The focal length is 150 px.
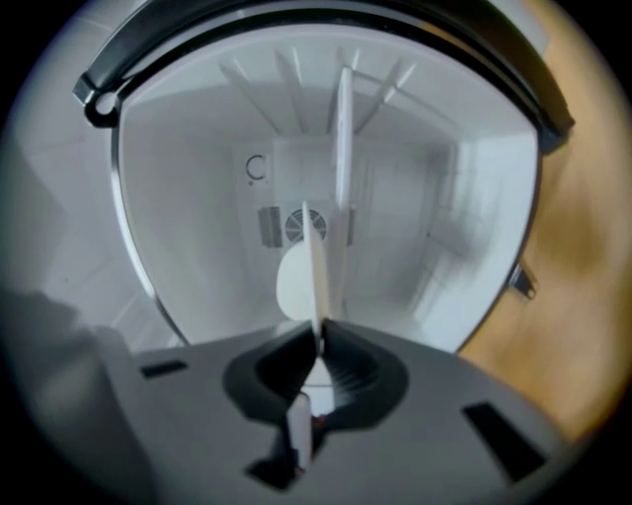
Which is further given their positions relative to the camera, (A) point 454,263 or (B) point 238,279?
(B) point 238,279

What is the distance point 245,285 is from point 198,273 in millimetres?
144

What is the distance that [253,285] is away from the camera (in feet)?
1.134

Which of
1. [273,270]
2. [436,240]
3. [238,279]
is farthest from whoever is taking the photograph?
[273,270]

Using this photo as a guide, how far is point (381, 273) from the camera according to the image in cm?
33.6

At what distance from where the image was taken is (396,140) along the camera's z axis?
209mm

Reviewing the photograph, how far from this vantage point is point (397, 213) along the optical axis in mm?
275

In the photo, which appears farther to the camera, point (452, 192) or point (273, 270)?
point (273, 270)

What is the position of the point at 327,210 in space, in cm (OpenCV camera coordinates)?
(1.7, -7.5, 27.7)

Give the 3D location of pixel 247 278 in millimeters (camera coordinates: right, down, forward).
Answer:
(-163, 67, 320)

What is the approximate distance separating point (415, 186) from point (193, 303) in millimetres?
418

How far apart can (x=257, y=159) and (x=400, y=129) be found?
24.1 cm

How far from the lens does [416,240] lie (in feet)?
0.976

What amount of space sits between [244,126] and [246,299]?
0.324 metres

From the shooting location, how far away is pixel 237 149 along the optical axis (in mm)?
225

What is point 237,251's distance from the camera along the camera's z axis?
280 millimetres

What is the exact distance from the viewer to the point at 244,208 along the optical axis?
275 millimetres
